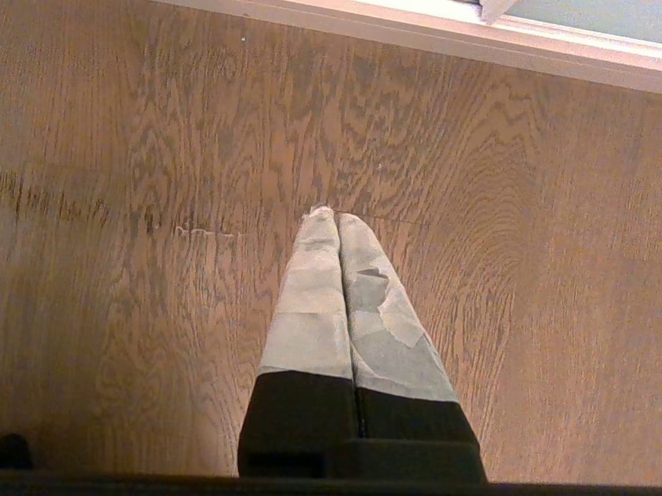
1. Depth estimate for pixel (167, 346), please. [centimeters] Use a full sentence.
Measured from the camera, pixel (167, 346) is 53.4 cm away.
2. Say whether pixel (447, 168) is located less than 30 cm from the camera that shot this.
No
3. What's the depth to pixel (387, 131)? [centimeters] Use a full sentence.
The z-distance from the camera to pixel (387, 131) is 55.4 cm.
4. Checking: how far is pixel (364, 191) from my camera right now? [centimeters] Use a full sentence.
Relative to the camera, pixel (364, 191) sits at a depth of 55.4 cm.
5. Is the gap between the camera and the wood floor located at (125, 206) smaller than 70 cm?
Yes
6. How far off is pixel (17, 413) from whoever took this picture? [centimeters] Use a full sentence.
Pixel (17, 413) appears at a camera distance of 51.7 cm.
